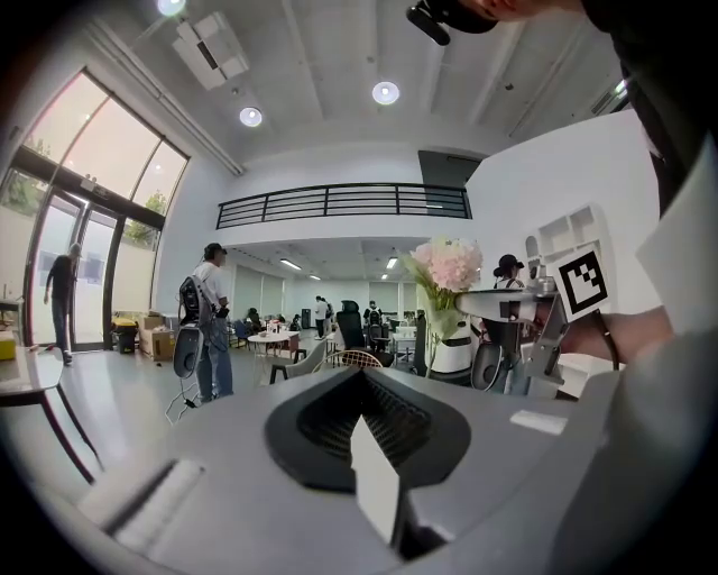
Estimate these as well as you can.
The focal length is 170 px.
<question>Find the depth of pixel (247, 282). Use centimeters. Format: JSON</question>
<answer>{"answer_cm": 534.0}</answer>
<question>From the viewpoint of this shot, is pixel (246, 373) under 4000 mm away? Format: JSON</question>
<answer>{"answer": true}</answer>
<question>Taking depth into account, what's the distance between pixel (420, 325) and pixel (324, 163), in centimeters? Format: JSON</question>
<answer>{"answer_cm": 423.1}</answer>
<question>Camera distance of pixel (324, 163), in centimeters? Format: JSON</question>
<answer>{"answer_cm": 367.5}</answer>
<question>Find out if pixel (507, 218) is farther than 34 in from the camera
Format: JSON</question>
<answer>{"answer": true}</answer>
